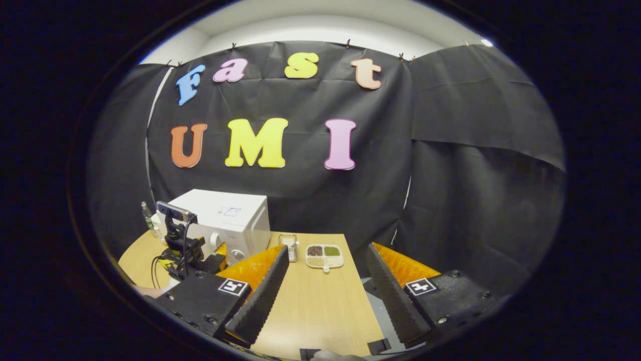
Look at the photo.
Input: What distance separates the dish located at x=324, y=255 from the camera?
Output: About 63.7 cm.
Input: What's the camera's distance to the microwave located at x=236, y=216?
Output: About 47.0 cm.
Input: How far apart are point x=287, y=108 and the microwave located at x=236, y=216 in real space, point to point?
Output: About 68.5 cm.
